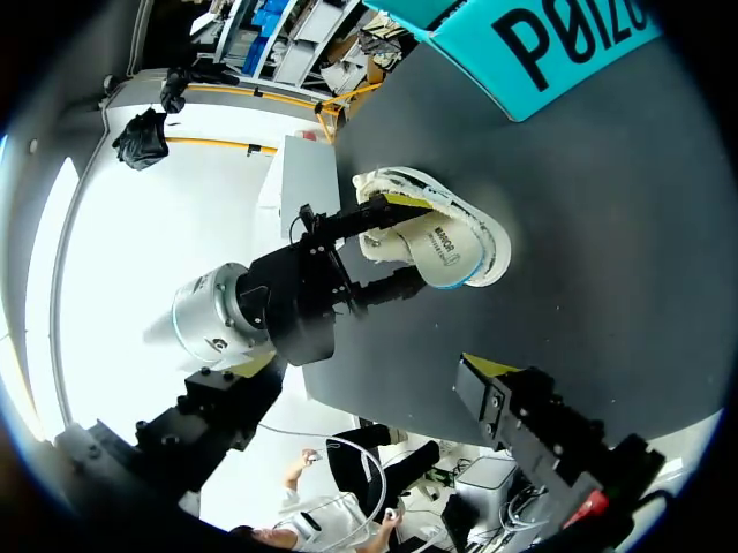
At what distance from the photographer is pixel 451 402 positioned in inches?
10.95

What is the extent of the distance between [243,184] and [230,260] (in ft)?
2.043

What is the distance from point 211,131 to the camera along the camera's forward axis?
1606 mm

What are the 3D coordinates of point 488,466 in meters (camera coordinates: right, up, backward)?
(0.512, -0.837, -0.717)

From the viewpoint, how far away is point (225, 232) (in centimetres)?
149.0

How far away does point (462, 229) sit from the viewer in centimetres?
21.9

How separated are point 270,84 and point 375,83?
0.944 meters

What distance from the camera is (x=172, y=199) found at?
1.270 meters

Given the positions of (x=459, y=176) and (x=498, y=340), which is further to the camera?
(x=459, y=176)

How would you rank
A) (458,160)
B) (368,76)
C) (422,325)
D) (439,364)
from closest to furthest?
(458,160), (439,364), (422,325), (368,76)

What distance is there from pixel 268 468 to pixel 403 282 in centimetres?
186.5

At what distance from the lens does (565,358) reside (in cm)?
16.7

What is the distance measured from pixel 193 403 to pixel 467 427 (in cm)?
31.1

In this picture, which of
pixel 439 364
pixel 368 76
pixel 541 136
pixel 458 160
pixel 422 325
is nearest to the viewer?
pixel 541 136

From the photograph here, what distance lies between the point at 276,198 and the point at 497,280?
697mm

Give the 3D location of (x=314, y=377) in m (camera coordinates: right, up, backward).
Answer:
(-0.170, -0.308, -0.669)

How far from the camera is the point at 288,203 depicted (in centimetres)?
45.7

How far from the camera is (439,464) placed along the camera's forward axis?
109.0cm

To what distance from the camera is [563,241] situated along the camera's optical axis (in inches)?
6.94

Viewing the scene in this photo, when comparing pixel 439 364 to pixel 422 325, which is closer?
pixel 439 364

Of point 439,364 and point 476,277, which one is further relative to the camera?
point 439,364

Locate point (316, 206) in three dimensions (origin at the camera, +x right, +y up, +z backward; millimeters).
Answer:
(-116, 144, -496)
